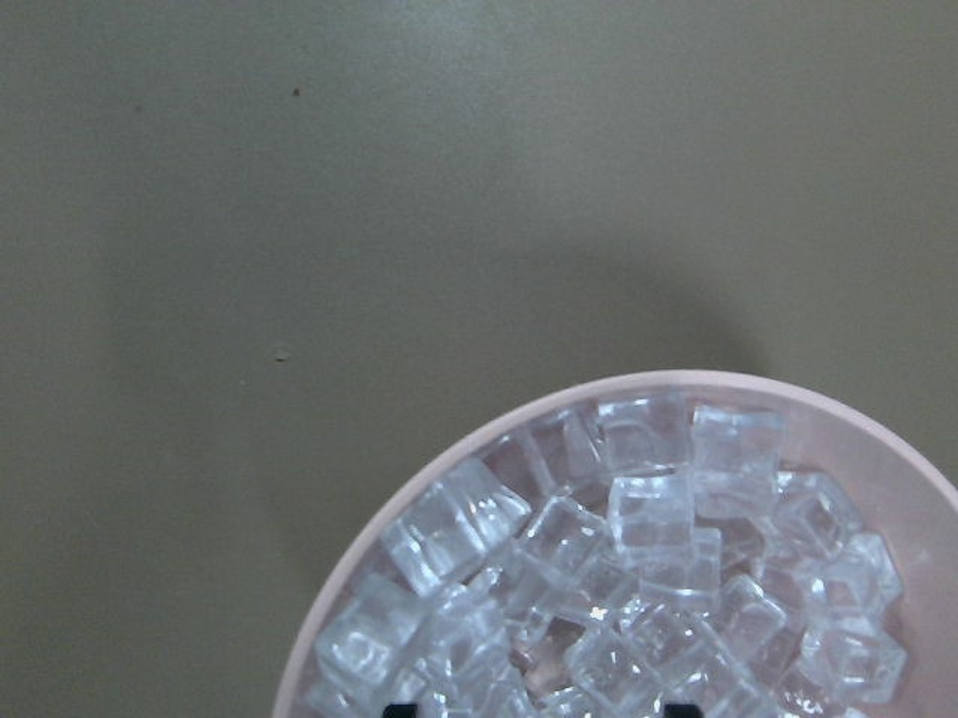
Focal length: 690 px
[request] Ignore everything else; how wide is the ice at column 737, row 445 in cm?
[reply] 2.6
